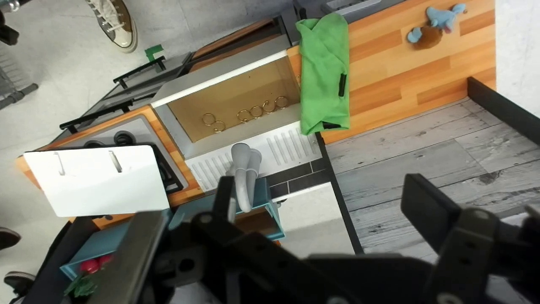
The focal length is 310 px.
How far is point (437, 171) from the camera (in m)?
0.53
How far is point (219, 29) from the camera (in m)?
1.13
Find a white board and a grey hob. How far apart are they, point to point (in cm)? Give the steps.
White board: pixel (96, 181), depth: about 76.5 cm
Grey hob: pixel (147, 131), depth: about 72.2 cm
Offset across the image: about 18.5 cm
Depth offset = 76.5 - 72.2 = 4.3 cm
Straight-line distance = sqrt(offset across the image^2 + depth offset^2) = sqrt(18.5^2 + 4.3^2) = 19.0 cm
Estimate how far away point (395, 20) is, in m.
0.58
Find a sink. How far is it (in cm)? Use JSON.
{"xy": [249, 131], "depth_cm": 79.0}
